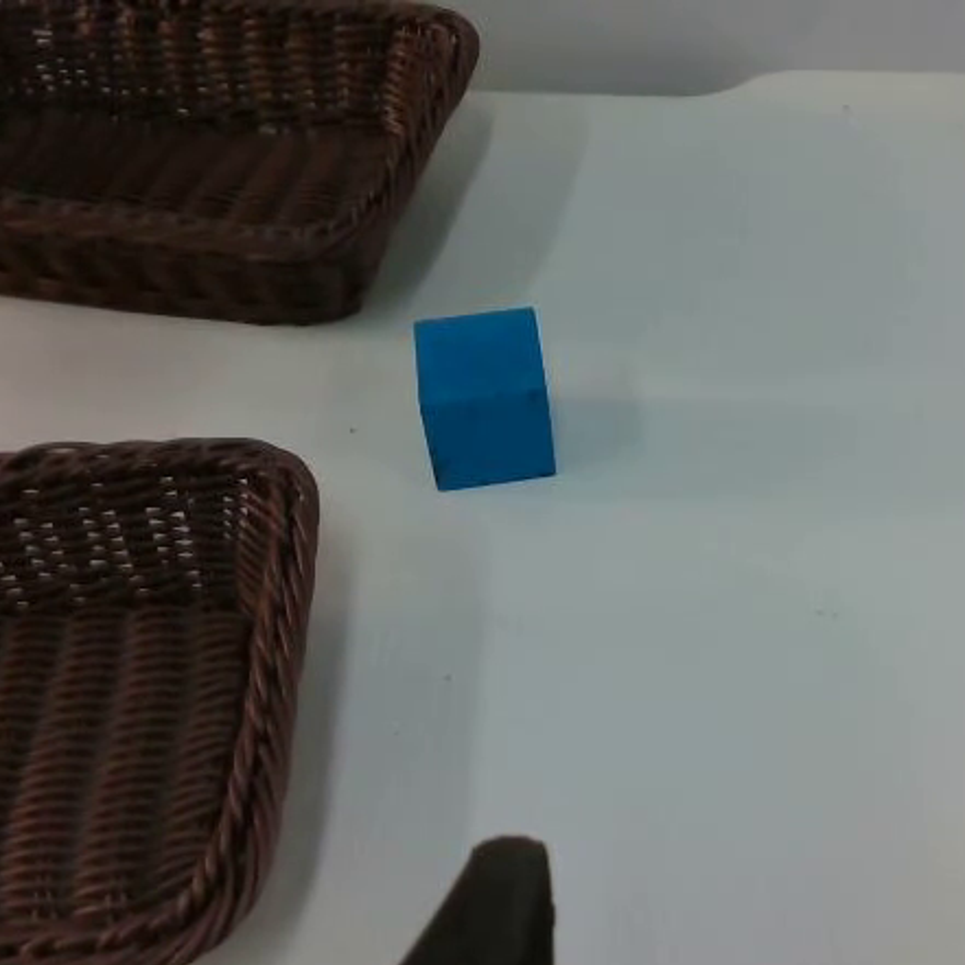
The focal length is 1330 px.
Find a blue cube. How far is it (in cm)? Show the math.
Location: (484, 394)
Endpoints: (472, 315), (496, 484)
Size in pixels = √((496 − 472)² + (484 − 315)²) = 171 px
True size ≈ 6.7 cm
Depth = focal length × true size ÷ size in pixels = 1330 × 6.7 ÷ 171 = 52.1 cm
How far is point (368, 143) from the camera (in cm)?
67.2
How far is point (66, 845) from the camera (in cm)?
42.7
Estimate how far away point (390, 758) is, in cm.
45.6
